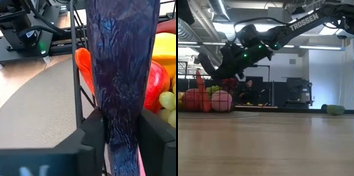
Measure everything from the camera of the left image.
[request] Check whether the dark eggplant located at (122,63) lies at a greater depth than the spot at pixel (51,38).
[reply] No.
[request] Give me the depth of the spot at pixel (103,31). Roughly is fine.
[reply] 7 cm.
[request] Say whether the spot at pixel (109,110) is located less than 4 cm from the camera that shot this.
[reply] No.
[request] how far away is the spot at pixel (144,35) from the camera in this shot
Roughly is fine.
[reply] 7 cm.
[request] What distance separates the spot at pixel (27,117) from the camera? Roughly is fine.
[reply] 27 cm.
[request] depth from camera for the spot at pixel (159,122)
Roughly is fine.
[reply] 8 cm.
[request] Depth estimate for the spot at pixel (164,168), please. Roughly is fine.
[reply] 6 cm.
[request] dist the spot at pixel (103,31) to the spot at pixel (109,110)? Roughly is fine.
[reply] 4 cm.
